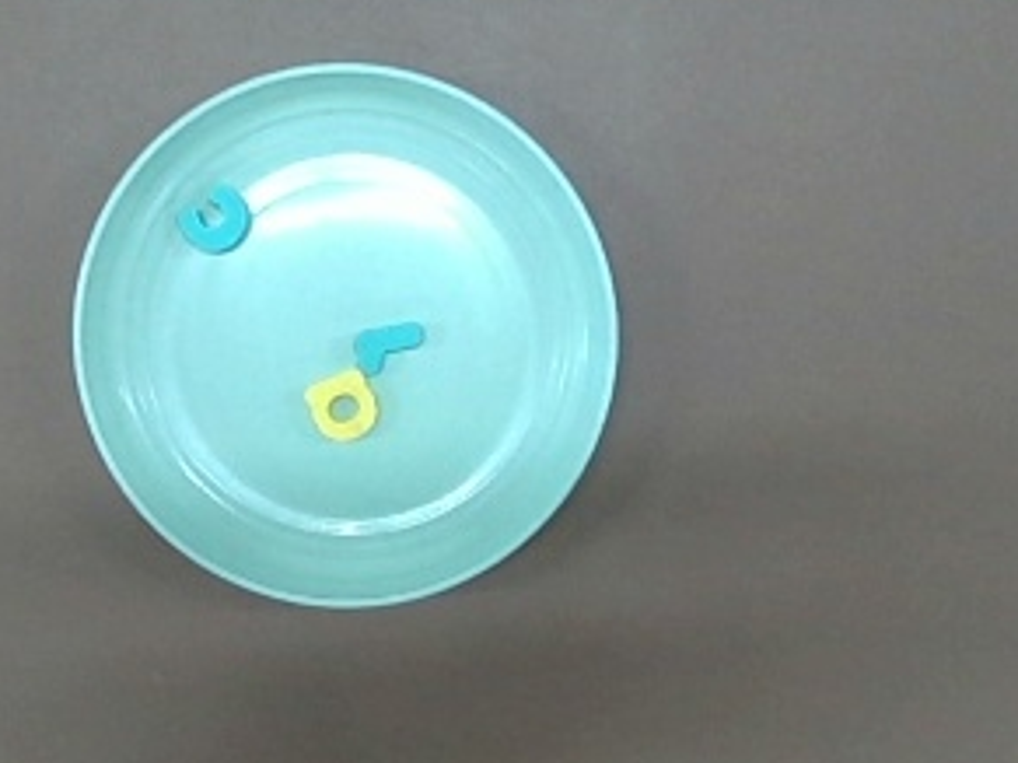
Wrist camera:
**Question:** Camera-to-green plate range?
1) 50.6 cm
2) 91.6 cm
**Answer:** 1

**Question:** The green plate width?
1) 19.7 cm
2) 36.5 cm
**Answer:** 1

